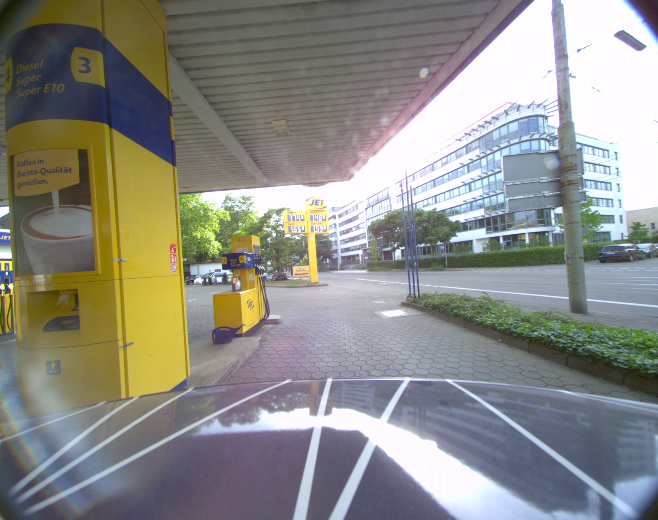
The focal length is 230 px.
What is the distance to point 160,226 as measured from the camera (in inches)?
99.9

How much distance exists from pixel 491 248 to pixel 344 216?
52356mm

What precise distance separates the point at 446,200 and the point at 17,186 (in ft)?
155

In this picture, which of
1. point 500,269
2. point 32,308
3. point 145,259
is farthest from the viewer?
point 500,269

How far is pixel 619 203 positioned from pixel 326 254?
2429 inches

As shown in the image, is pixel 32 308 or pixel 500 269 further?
pixel 500 269

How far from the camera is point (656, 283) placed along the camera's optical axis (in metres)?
10.4

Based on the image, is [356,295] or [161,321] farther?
[356,295]

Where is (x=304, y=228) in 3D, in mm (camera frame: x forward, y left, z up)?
(20669, 2289, 3045)

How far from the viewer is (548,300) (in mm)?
8755

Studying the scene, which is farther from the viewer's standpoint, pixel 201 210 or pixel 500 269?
pixel 201 210

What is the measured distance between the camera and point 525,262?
24.5m

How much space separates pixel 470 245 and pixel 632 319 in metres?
33.8

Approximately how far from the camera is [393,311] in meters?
8.14

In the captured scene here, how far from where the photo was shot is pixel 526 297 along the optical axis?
9643 mm

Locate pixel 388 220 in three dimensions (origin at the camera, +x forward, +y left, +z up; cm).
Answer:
(3372, -853, 622)

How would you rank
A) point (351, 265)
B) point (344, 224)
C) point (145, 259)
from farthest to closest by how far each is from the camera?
1. point (344, 224)
2. point (351, 265)
3. point (145, 259)

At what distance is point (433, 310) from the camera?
21.3 ft

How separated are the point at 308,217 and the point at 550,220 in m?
33.2

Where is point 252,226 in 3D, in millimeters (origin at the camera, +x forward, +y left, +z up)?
(24696, 8259, 3806)

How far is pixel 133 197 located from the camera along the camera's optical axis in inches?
87.7

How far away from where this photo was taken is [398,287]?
54.1 ft

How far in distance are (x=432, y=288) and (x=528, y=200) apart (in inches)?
354
